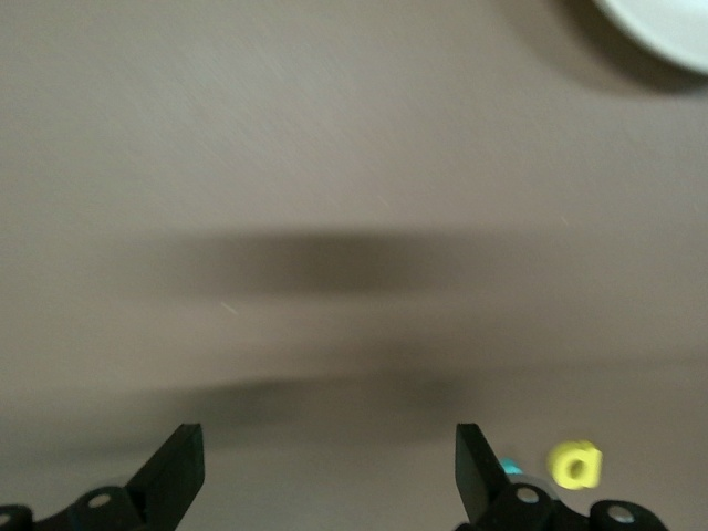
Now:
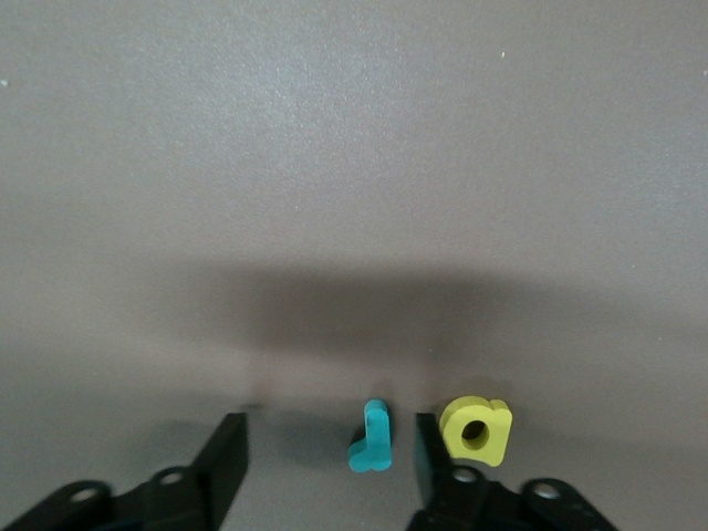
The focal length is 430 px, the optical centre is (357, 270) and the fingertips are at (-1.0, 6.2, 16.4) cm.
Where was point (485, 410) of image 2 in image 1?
[580, 452]
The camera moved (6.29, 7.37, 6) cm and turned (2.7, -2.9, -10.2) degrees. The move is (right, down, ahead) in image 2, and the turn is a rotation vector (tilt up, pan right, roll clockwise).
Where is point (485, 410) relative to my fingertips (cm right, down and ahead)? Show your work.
Match in image 1: (580, 452)
Lens distortion: small
With the camera's turn undone = (580, 452) rotated by (-2.7, 2.9, 10.2) degrees = (574, 522)
Shift in y = 522 - 410 = 112 px
Pixels from centre = 522 - 270 = 252 px
Depth = (focal length · move down - pixels from centre · move ahead) / shift = (430 · 7.37 - 252 · 6) / 112 = (3169.1 - 1512) / 112 = 1657.1 / 112 = 14.8 cm
Right of the camera = (x - centre x) · depth / focal length = (485 - 357) · 14.8 / 430 = 4.4 cm
Down from the camera = (y - centre y) · depth / focal length = (410 - 270) · 14.8 / 430 = 4.8 cm
Offset = (right, down, depth) - fingertips = (4.4, 4.8, 14.8) - (-1.0, 6.2, 16.4) = (5.4, -1.4, -1.6) cm
Between the fingers? no
